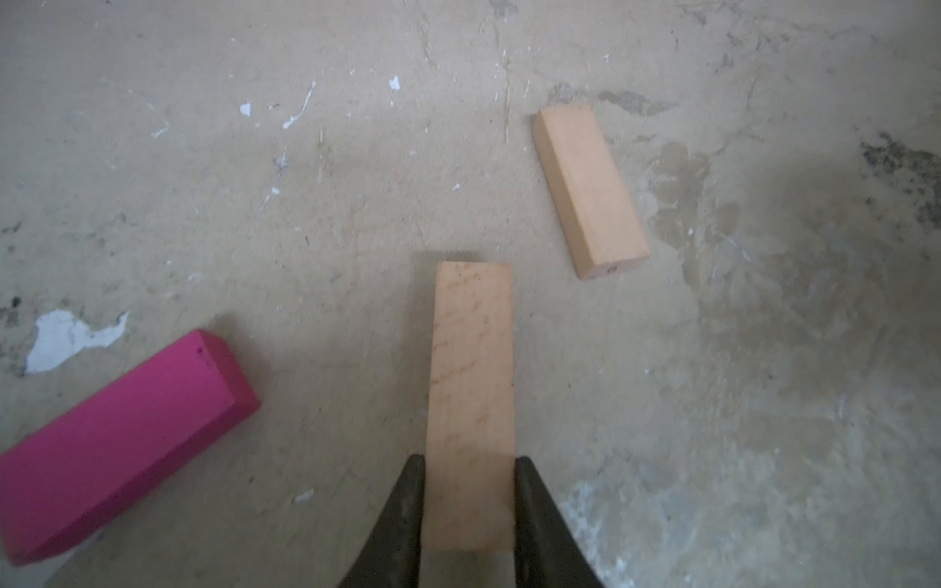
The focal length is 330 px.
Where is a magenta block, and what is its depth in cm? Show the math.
Pixel: (80, 470)
Edges: (84, 401), (144, 494)
Size in pixels = √((144 - 84)² + (494 - 401)²) = 111 px
True size ≈ 3.2 cm
Distance from the camera = focal length · true size / size in pixels = 330 · 3.2 / 111 = 9.5 cm
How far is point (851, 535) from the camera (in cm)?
11.3
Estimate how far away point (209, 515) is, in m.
0.102
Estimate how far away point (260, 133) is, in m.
0.153
